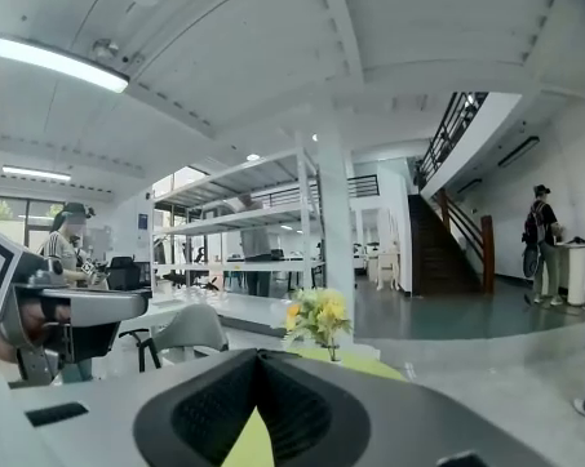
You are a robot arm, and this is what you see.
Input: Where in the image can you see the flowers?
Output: <319, 314>
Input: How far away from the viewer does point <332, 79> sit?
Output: 6.1 feet
